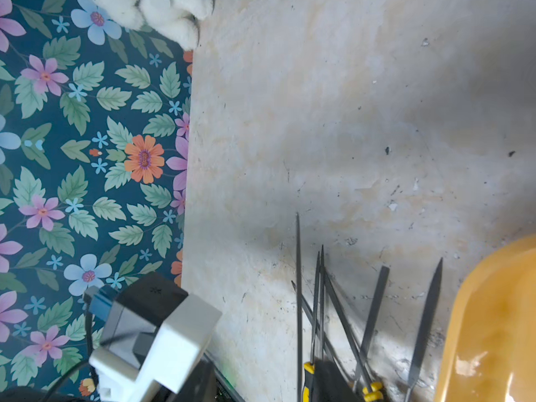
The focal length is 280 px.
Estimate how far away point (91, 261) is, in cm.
60.7
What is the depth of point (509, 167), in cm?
18.0
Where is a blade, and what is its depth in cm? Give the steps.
Pixel: (434, 290)
Edges: (411, 387), (441, 259)
Size in the image = sqrt((441 - 411)^2 + (387 - 259)^2) = 131 px
True size ≈ 10.0 cm
Distance from the camera = focal length * true size / size in the image = 280 * 10.0 / 131 = 21.4 cm
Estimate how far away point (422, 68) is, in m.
0.224
